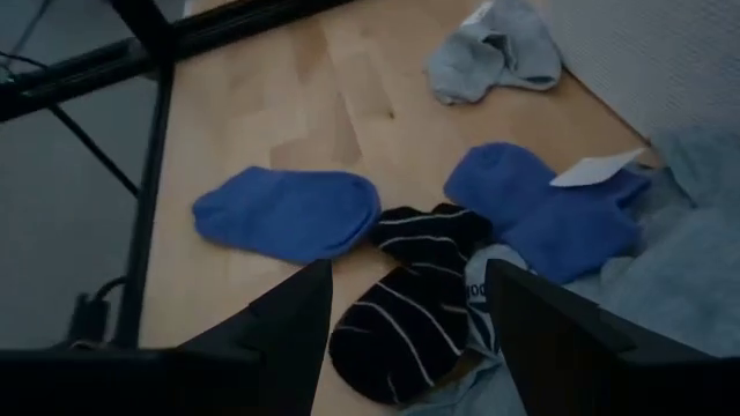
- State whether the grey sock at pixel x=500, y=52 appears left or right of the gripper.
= right
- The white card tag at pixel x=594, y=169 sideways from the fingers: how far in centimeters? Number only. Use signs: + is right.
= +12.8
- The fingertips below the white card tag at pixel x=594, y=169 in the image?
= yes
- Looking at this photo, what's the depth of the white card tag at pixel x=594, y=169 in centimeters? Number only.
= 23.1
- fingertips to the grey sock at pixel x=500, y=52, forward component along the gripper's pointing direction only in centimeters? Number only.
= 29.4
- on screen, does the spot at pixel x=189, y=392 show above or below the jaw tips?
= below
